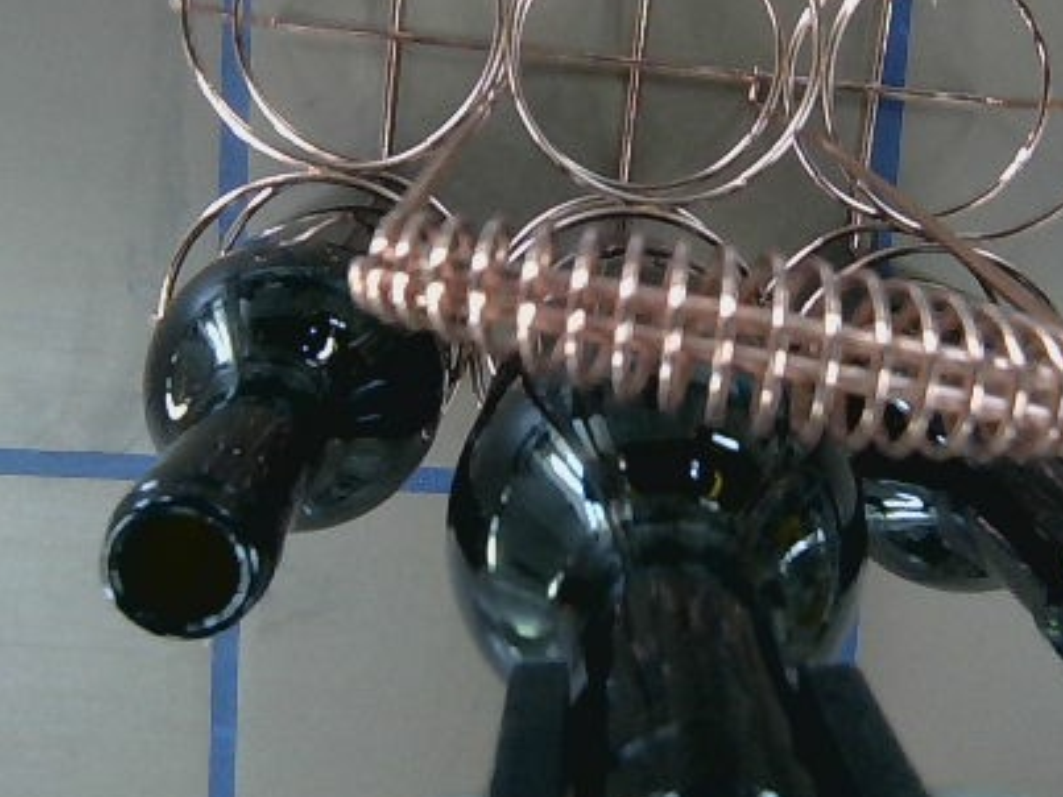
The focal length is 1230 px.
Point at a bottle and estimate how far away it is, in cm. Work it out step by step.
Pixel: (262, 320)
Endpoints: (151, 336), (322, 523)
Apparent size = √((322 - 151)² + (523 - 336)²) = 253 px
Real size ≈ 6.0 cm
Depth = focal length × real size / apparent size = 1230 × 6.0 / 253 = 29.2 cm
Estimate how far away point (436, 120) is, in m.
0.444
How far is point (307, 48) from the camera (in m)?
0.438
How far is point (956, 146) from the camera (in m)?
0.451
